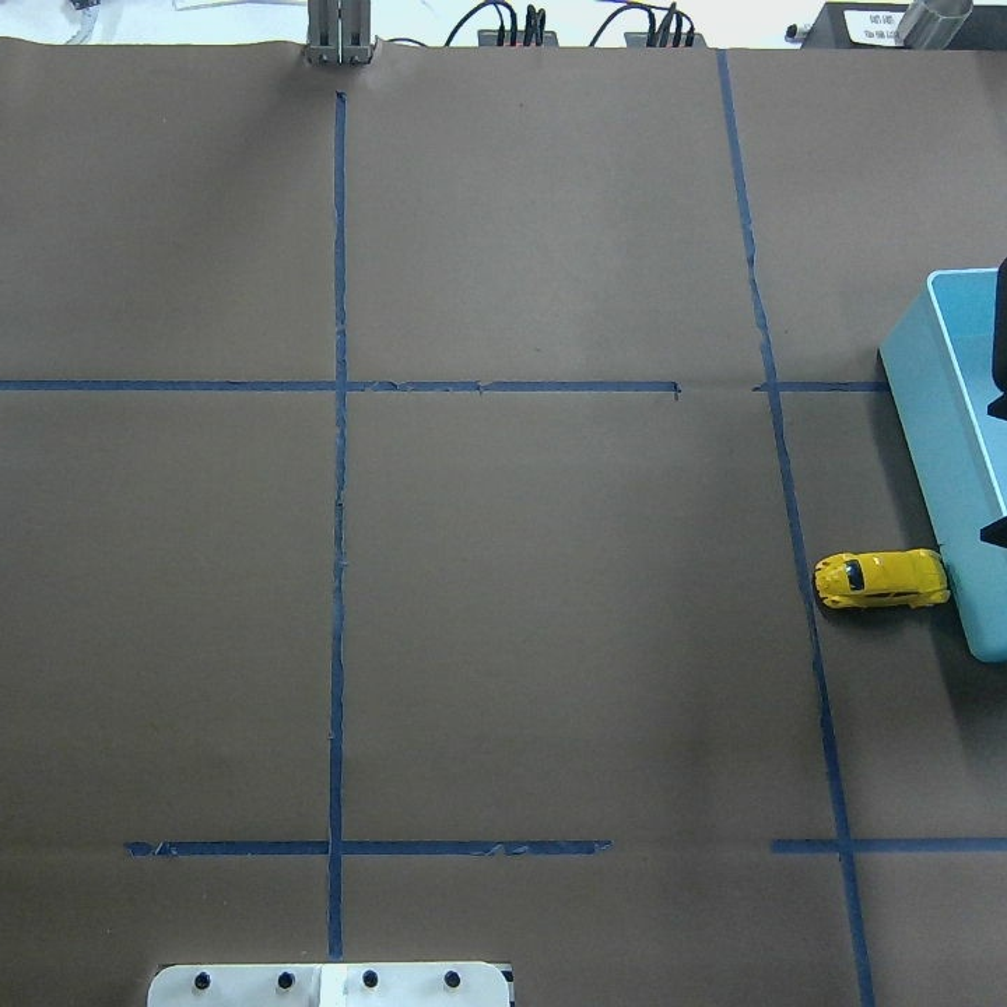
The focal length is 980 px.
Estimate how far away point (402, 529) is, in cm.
85.2
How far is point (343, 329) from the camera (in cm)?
92.1
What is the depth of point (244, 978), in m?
0.708
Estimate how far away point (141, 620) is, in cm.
82.1
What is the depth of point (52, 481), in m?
0.862
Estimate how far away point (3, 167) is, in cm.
97.2
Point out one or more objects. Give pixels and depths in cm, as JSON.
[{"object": "yellow beetle toy car", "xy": [906, 576], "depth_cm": 79.8}, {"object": "aluminium frame post", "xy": [339, 31], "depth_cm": 99.3}]
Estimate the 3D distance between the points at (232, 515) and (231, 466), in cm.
4.7
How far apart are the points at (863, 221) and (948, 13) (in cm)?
31.6
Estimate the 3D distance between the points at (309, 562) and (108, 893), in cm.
30.1
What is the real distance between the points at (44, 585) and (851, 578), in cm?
66.9
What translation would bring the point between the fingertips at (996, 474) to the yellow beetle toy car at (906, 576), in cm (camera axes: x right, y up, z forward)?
3.5, -7.9, 16.6
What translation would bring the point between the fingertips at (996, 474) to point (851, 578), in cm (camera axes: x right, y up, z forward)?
-1.1, -8.0, 16.7
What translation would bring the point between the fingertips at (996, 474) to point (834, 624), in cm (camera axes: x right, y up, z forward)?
-1.3, -12.0, 19.1
